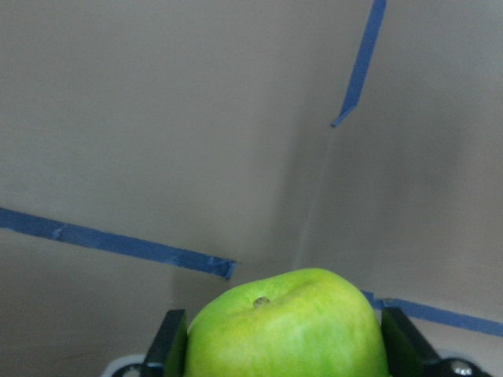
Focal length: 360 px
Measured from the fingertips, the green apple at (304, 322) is 3.8 cm away.
